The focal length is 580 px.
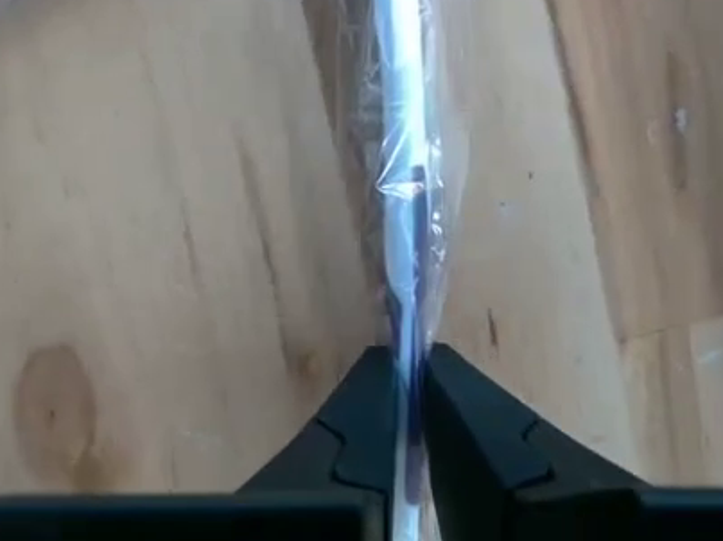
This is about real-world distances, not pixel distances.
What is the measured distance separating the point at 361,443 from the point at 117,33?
0.285 feet

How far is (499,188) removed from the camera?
10.7cm

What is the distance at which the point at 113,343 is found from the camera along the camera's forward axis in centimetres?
11.0

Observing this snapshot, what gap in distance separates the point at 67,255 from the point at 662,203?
11.1 cm

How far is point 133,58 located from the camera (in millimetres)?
106

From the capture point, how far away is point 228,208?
10.8 centimetres

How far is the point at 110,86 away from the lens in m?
0.106

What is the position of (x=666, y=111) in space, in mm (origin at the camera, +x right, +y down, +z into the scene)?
(56, -29, 106)

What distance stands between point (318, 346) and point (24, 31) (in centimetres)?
8.0

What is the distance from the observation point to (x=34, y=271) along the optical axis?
109 mm

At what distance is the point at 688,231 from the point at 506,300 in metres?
0.036

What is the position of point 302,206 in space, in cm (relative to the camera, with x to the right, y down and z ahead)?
(-1.1, -1.2, 10.8)

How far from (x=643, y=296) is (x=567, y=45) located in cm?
4.8

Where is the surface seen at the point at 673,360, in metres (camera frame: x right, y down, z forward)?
(0.058, 0.017, 0.109)

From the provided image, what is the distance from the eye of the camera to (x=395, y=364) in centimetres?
9.5

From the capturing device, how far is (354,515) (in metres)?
0.034

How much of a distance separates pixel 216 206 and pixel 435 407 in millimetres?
54

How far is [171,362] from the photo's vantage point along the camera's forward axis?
0.110 m
